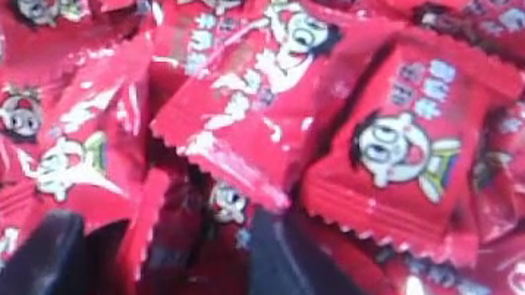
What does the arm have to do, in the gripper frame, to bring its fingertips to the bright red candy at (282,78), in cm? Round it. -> The hand-frame displacement from the fingertips to the bright red candy at (282,78) is 2 centimetres to the right, 3 centimetres up and 2 centimetres forward.
